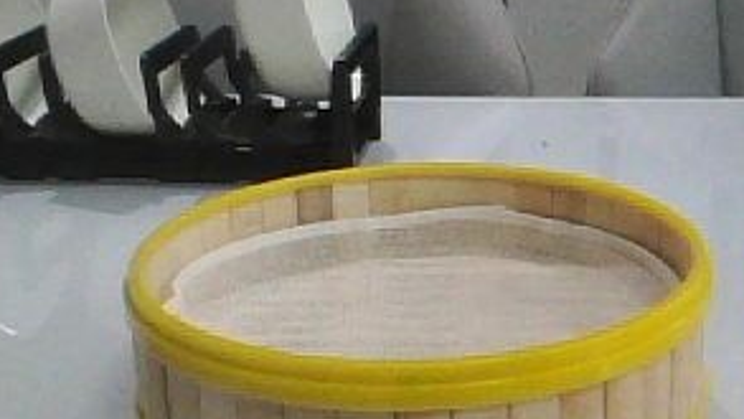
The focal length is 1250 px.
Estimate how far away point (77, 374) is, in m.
0.534
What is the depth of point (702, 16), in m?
1.069
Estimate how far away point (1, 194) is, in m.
0.764
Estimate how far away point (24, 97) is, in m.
0.852
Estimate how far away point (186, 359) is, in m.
0.406
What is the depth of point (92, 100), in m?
0.744
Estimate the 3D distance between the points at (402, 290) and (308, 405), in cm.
16.0
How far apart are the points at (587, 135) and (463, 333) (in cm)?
41.2
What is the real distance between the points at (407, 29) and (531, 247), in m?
0.535
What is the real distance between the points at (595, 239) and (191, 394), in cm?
21.2
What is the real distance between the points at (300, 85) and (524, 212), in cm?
23.8
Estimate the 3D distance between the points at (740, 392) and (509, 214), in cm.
13.7
